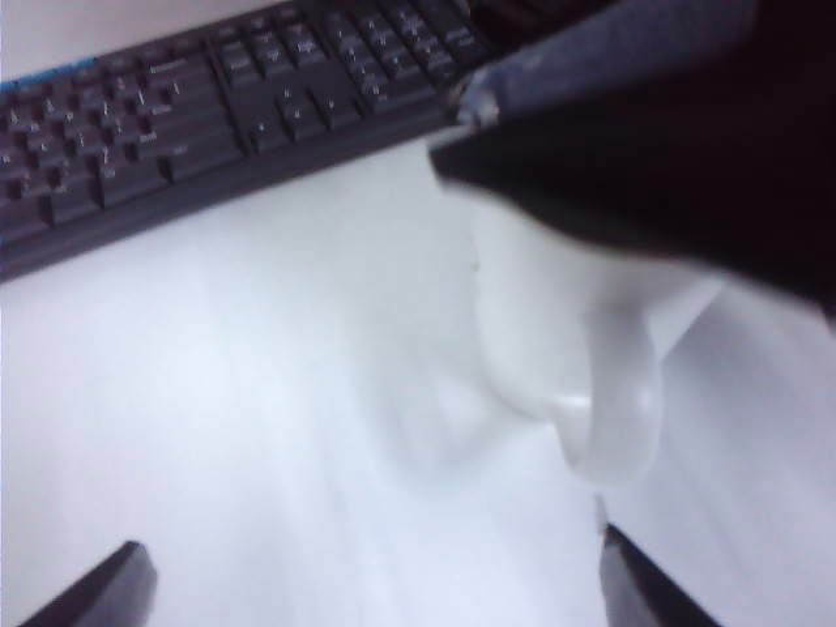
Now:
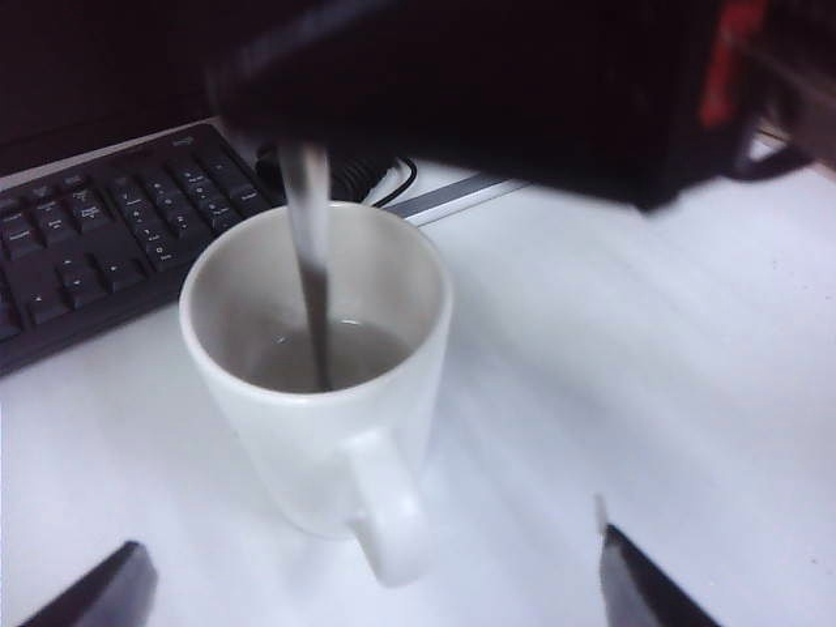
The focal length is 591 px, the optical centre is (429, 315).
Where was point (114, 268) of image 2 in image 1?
[332, 105]
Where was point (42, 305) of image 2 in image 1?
[264, 134]
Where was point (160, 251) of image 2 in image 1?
[375, 92]
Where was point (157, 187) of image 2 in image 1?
[371, 26]
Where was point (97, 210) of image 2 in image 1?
[313, 46]
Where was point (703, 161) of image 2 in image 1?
moved
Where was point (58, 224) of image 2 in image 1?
[276, 56]
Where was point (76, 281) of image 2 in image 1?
[296, 114]
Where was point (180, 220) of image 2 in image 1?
[396, 61]
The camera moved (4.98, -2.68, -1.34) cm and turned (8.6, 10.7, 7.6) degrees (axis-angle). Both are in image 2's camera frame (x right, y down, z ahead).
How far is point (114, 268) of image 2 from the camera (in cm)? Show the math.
Match in image 1: (332, 105)
Lens distortion: small
With the camera's turn undone = (332, 105) rotated by (-8.6, -10.7, -7.6) degrees = (198, 214)
Disparity in x = 198 - 114 = 84 px
Pixels from centre = 198 - 429 = -231 px
Depth = (focal length * move right - pixels from centre * move ahead) / disparity = (591 * 4.98 - (-231) * (-1.34)) / 84 = (2943.18 - 309.54) / 84 = 2633.64 / 84 = 31.4 cm
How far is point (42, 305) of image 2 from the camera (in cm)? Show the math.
Match in image 1: (264, 134)
Lens distortion: small
With the camera's turn undone = (264, 134) rotated by (-8.6, -10.7, -7.6) degrees = (126, 249)
Disparity in x = 126 - 42 = 84 px
Pixels from centre = 126 - 429 = -303 px
Depth = (focal length * move right - pixels from centre * move ahead) / disparity = (591 * 4.98 - (-303) * (-1.34)) / 84 = (2943.18 - 406.02) / 84 = 2537.16 / 84 = 30.2 cm
